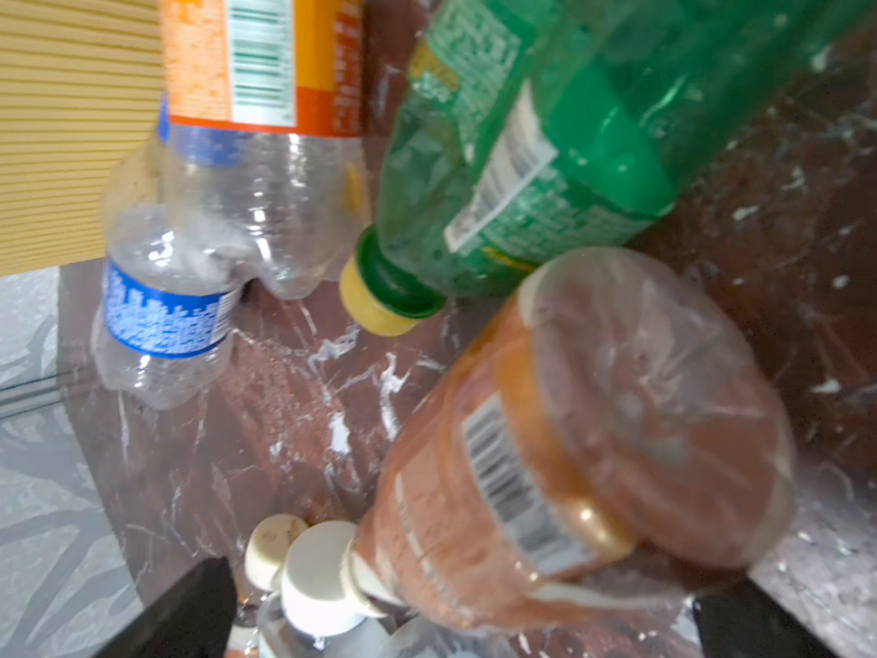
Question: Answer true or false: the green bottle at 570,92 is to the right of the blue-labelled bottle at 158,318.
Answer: True.

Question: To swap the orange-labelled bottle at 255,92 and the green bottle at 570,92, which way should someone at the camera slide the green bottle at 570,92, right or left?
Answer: Left.

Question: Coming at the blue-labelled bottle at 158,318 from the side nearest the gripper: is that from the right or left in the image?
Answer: Right.

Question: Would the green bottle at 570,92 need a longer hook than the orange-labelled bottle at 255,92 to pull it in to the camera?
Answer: No.

